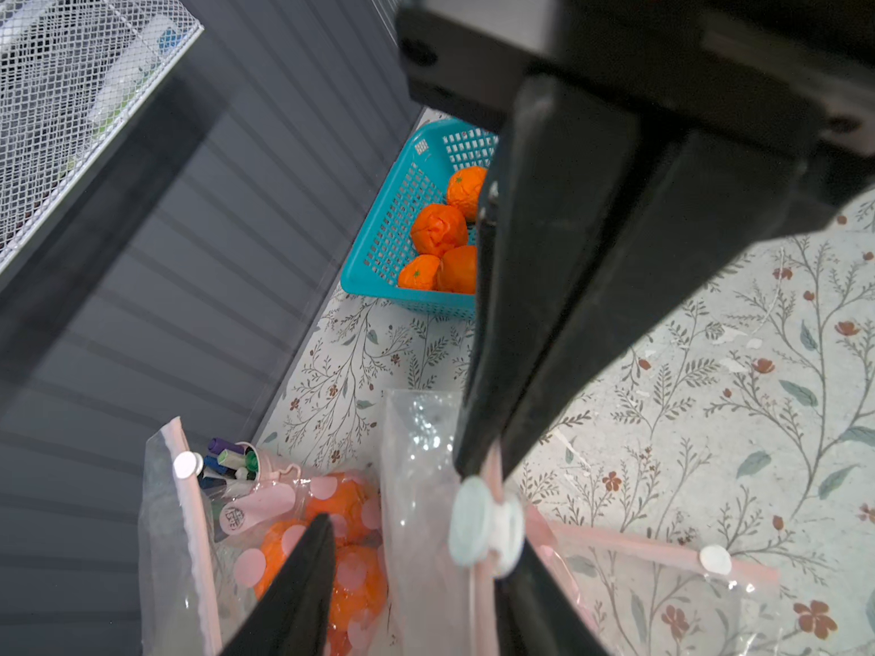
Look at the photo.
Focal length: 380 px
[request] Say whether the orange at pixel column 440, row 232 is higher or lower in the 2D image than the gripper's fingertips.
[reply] higher
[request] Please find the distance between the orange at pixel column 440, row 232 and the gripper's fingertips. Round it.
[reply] 42 cm
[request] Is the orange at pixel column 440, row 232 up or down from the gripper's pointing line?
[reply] down
